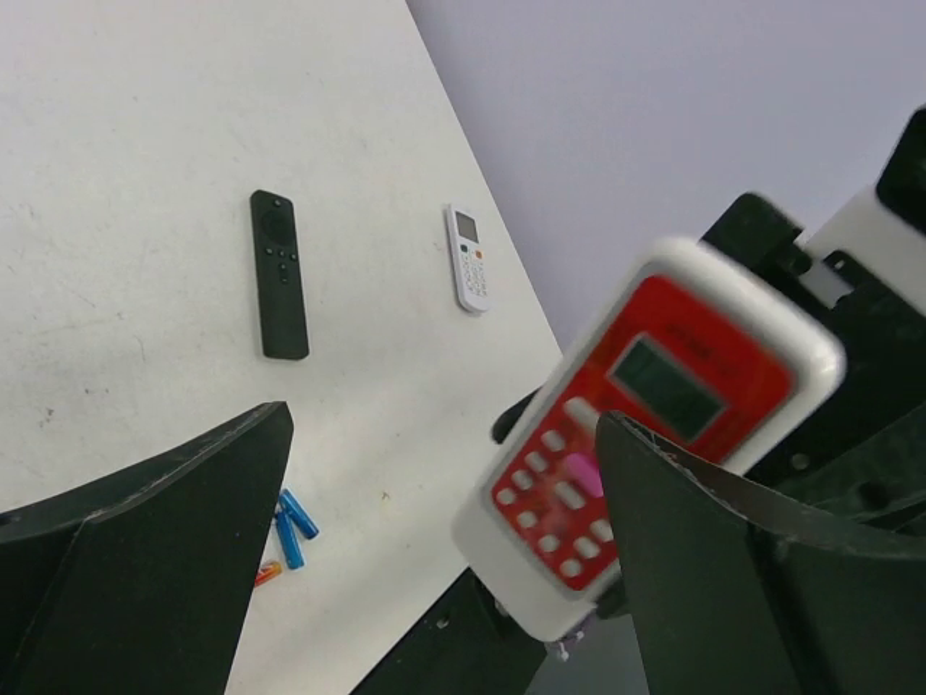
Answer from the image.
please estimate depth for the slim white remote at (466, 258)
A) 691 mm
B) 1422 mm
A)
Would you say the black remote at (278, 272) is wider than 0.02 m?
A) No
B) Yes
B)
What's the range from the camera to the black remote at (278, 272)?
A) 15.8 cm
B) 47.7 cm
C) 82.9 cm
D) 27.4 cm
B)
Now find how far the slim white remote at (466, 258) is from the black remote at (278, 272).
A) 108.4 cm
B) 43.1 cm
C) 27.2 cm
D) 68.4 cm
C)
